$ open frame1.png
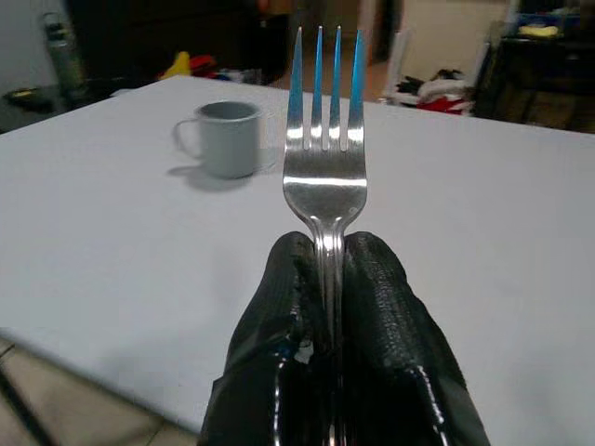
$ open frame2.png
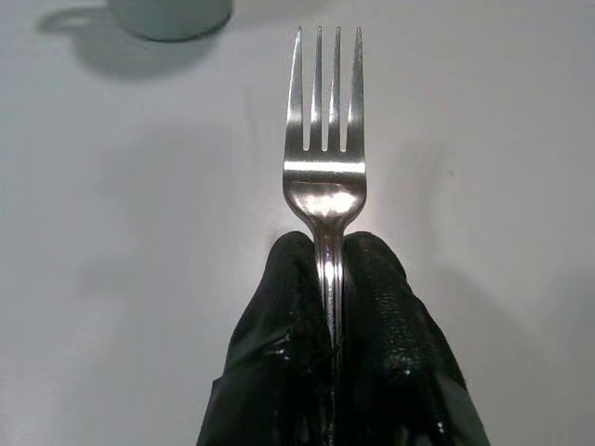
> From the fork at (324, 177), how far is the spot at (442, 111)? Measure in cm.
12.3 centimetres or so.
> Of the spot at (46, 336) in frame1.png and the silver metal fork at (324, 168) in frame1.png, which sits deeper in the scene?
Looks like the spot at (46, 336) in frame1.png.
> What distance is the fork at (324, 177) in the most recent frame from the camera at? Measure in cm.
It's about 10.7 centimetres away.
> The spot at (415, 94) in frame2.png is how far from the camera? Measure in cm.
About 20.4 centimetres.
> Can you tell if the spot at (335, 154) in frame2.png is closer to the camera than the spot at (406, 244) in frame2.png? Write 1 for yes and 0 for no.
1
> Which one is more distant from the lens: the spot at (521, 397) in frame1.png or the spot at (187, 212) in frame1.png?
That's the spot at (187, 212) in frame1.png.
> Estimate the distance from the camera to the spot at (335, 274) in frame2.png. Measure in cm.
It's about 8.9 centimetres away.
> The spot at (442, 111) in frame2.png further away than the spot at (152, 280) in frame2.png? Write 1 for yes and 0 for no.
1
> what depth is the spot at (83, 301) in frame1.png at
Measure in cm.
It's about 29.3 centimetres away.
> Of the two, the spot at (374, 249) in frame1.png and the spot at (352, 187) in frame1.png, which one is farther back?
The spot at (352, 187) in frame1.png, by depth.
